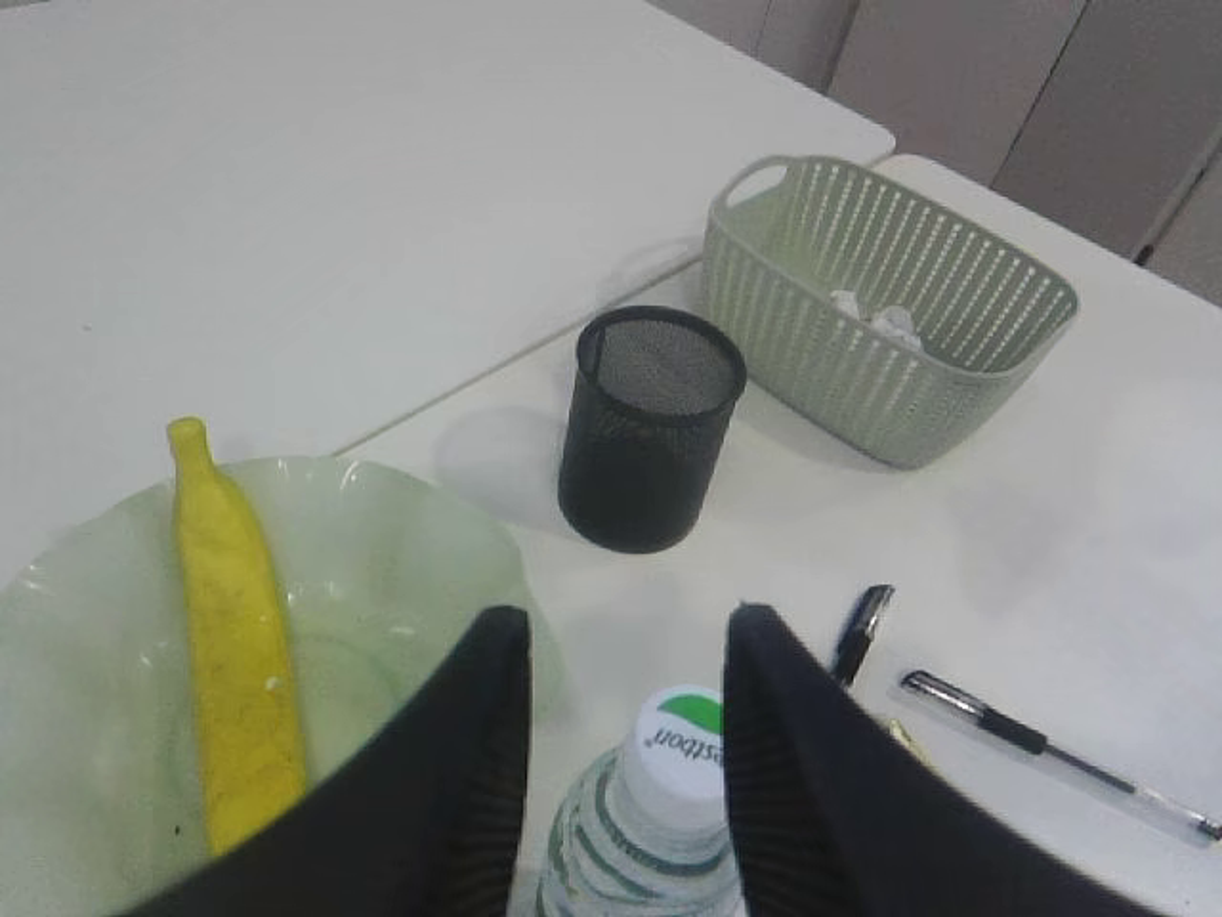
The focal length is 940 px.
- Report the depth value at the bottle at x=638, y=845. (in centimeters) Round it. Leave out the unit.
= 24
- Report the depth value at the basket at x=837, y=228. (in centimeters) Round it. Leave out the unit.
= 67
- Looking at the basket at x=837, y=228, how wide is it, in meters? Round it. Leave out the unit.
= 0.21
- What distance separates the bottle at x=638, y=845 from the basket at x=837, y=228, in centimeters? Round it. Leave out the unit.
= 51
